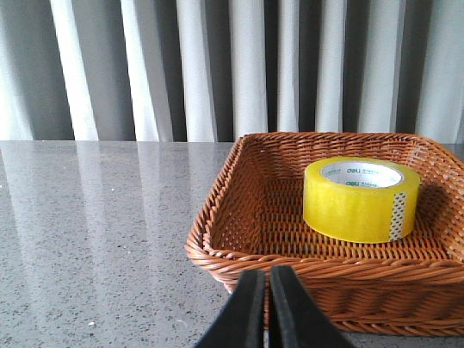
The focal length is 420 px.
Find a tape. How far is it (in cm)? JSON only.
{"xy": [360, 200], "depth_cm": 36.9}
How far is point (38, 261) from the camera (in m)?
0.386
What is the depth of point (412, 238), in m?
0.401
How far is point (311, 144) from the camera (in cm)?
54.9
